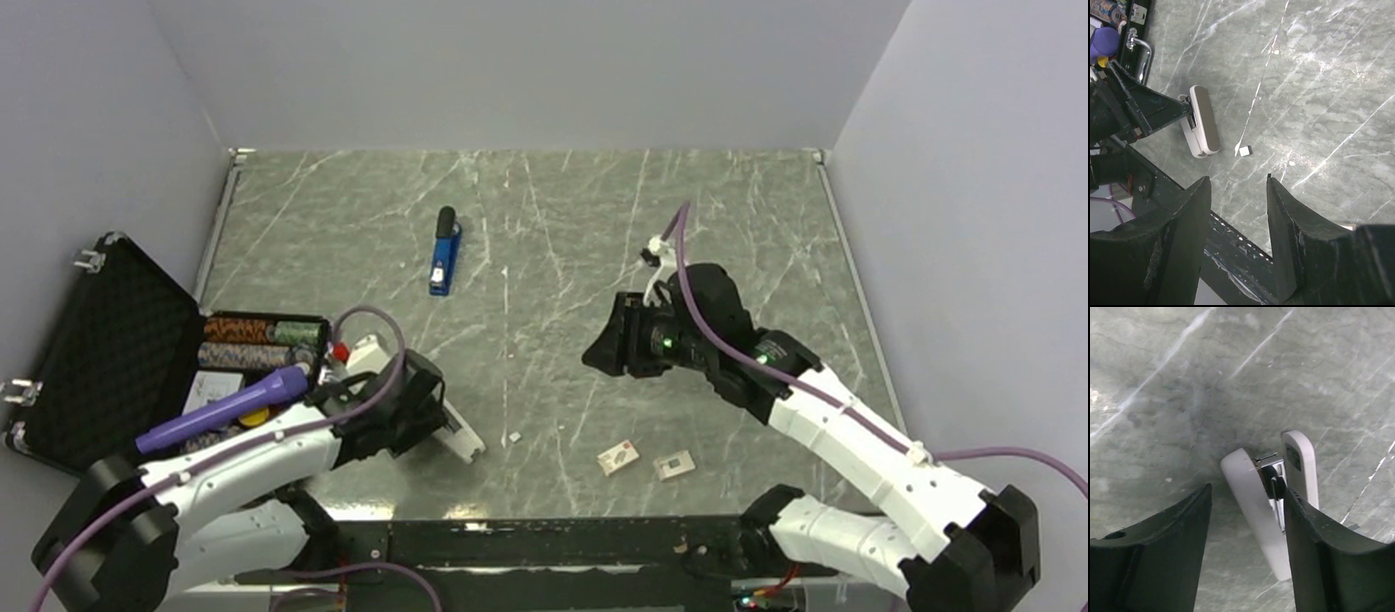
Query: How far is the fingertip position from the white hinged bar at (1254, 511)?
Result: It's 0.6 inches.
